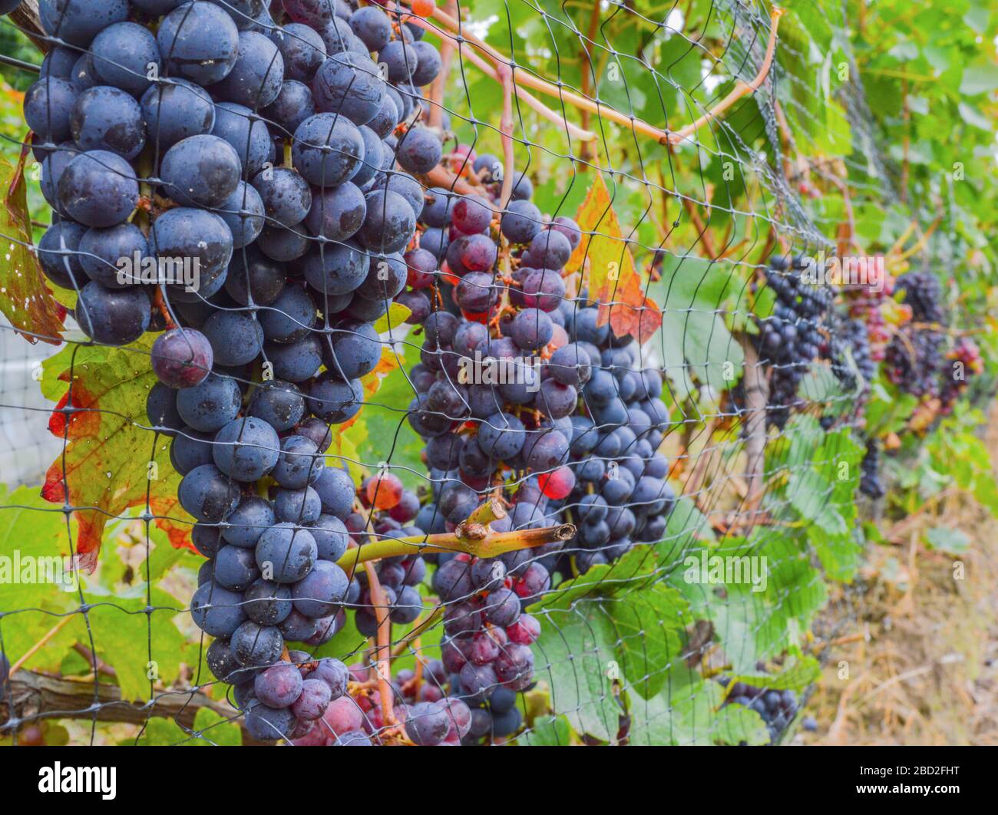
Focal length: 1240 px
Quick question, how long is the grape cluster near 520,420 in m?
0.183 metres.
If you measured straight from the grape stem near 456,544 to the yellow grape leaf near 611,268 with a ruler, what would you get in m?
0.135 metres.
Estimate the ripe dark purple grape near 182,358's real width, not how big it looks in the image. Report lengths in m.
0.014 metres.
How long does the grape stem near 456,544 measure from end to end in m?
0.066 metres.
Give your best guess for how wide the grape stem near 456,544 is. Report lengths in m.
0.006 metres.
